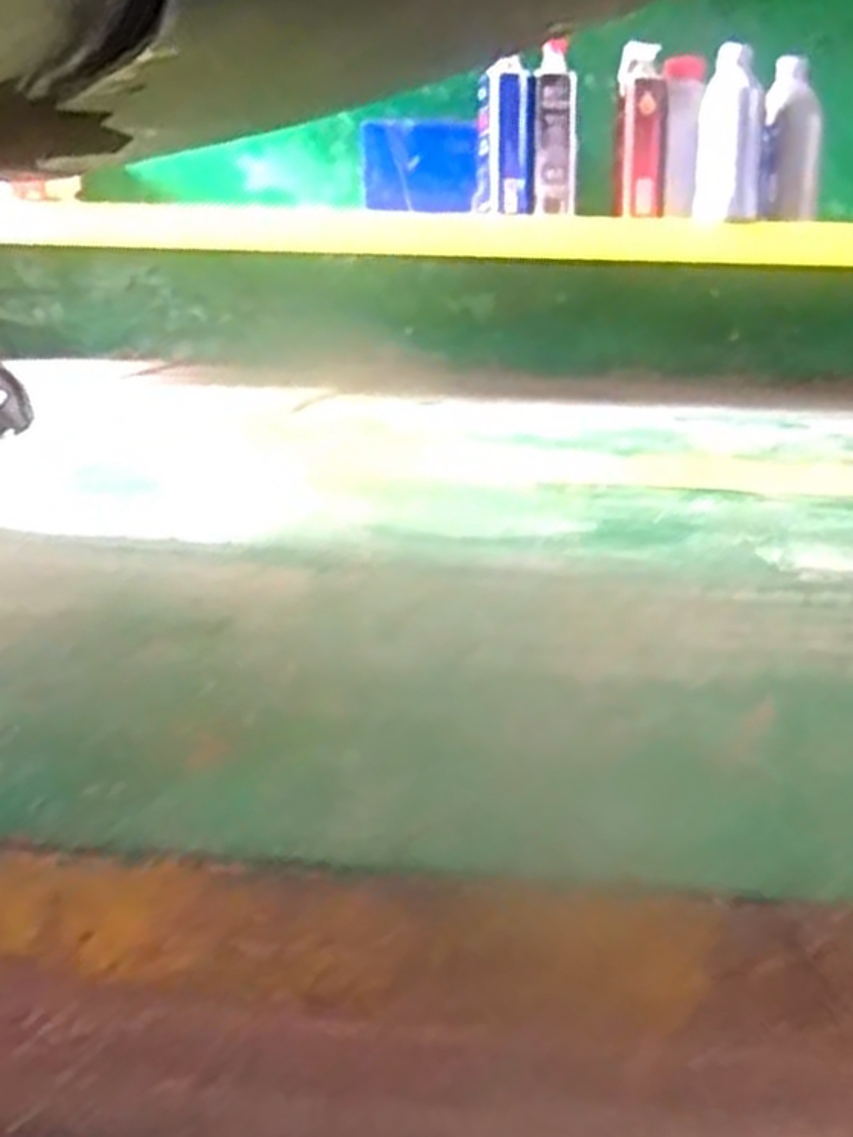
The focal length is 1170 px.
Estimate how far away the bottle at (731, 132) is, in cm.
149.6
